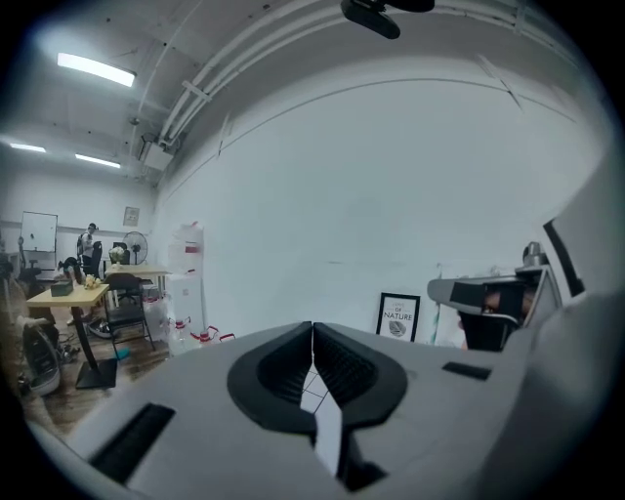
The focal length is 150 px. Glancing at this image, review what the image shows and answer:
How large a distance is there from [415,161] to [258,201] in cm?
92.2

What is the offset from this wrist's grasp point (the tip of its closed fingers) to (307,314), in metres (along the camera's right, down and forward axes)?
(-0.035, 0.282, 0.605)

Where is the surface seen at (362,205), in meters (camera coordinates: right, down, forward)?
(0.226, -0.197, 0.627)

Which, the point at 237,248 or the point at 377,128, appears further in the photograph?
the point at 237,248

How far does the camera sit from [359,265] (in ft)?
2.035

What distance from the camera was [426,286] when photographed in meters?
0.491

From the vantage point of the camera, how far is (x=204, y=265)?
1261 mm

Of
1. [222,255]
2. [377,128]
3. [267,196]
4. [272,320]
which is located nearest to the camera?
[377,128]

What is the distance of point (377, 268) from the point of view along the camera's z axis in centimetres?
58.5

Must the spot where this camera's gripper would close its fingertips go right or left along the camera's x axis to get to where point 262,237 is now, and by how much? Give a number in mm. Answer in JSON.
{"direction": "left", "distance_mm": 322}

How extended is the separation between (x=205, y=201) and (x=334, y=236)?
1479 mm

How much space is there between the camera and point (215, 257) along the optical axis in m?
1.159

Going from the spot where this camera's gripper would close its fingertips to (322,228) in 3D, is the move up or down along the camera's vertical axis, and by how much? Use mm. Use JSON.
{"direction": "up", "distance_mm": 158}

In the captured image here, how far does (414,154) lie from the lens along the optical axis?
1.709 feet

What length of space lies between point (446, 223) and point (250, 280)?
109.8 cm

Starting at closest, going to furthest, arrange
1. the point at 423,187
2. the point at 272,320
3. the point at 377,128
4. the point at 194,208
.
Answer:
1. the point at 423,187
2. the point at 377,128
3. the point at 272,320
4. the point at 194,208

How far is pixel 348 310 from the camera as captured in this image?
626mm

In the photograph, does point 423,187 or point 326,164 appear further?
point 326,164

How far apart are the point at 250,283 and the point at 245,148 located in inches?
44.22

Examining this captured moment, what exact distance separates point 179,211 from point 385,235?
276.2 cm

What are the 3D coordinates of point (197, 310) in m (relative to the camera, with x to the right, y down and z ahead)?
(-1.151, 0.610, 1.199)

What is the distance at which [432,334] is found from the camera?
456mm

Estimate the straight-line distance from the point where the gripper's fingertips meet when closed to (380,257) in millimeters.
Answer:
548

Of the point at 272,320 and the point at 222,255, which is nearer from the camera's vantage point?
the point at 272,320

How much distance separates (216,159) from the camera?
131.8 centimetres

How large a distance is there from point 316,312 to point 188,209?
2.058 metres

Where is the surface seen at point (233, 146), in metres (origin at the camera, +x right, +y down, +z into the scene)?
(-0.767, -1.004, 1.168)
